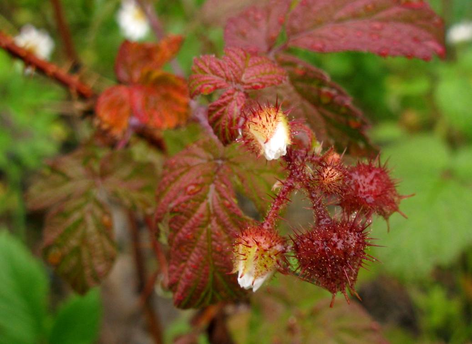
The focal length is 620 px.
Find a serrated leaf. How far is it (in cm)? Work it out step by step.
Pixel: (201, 225)
Opposite edges: (196, 143), (204, 305)
Apparent span = √((204 − 196)² + (305 − 143)²) = 162 px
Actual span ≈ 3.2 cm
Distance = focal length × actual span / apparent span = 620 × 3.2 / 162 = 12.2 cm
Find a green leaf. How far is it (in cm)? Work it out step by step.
Pixel: (80, 241)
Opposite edges: (78, 198), (82, 293)
Apparent span = √((82 − 78)² + (293 − 198)²) = 95 px
Actual span ≈ 2.3 cm
Distance = focal length × actual span / apparent span = 620 × 2.3 / 95 = 15.0 cm
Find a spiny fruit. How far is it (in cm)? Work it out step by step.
Pixel: (332, 255)
Opposite edges: (302, 278), (367, 225)
Apparent span = √((367 − 302)² + (278 − 225)²) = 84 px
Actual span ≈ 1.5 cm
Distance = focal length × actual span / apparent span = 620 × 1.5 / 84 = 11.1 cm
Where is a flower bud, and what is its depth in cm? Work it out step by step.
Pixel: (257, 256)
Opposite edges: (246, 288), (267, 229)
Apparent span = √((267 − 246)² + (288 − 229)²) = 63 px
Actual span ≈ 1.1 cm
Distance = focal length × actual span / apparent span = 620 × 1.1 / 63 = 10.8 cm
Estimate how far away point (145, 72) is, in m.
0.159
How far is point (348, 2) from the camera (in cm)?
14.4
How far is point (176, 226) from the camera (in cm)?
12.5
